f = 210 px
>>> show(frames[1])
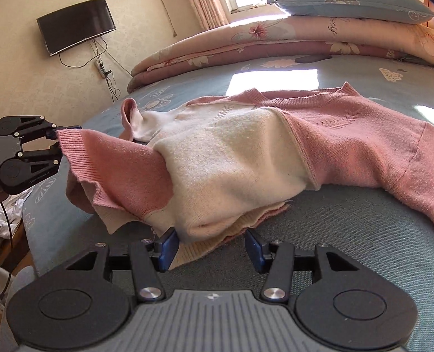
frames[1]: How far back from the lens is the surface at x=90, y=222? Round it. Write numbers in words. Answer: Twenty-seven centimetres
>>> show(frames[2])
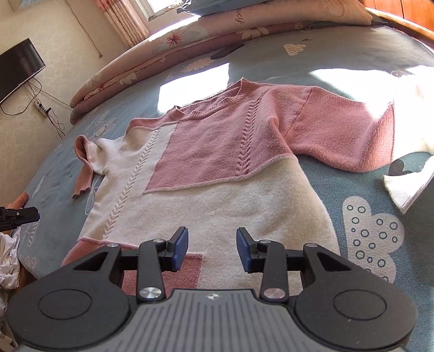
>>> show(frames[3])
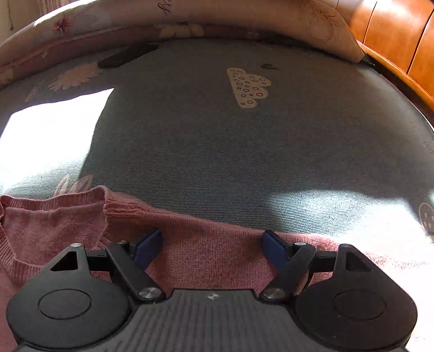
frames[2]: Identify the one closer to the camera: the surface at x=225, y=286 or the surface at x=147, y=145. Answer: The surface at x=225, y=286
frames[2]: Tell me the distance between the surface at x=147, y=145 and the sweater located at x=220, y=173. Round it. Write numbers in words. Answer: Twenty-four centimetres
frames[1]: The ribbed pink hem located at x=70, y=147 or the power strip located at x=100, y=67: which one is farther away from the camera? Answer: The power strip
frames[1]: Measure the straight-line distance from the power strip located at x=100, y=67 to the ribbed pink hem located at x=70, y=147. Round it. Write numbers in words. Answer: One hundred eighty-nine centimetres
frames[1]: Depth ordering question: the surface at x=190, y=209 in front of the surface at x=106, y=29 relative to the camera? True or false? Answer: True
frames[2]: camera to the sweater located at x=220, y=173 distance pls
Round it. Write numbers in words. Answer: Twenty-nine centimetres
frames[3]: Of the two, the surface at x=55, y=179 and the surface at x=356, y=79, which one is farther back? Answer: The surface at x=356, y=79
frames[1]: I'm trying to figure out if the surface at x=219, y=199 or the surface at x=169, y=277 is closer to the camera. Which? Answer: The surface at x=219, y=199
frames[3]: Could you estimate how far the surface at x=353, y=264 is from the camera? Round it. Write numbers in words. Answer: Seven centimetres
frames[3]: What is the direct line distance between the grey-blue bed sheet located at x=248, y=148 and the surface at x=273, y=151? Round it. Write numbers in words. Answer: Three centimetres
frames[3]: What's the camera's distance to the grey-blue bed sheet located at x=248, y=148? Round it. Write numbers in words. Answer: Twenty-two centimetres
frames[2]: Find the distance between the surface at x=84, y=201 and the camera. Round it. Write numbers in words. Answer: Forty-three centimetres
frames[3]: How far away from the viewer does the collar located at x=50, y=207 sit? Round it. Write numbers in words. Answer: Sixteen centimetres
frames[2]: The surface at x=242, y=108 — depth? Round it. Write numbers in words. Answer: Thirty-eight centimetres
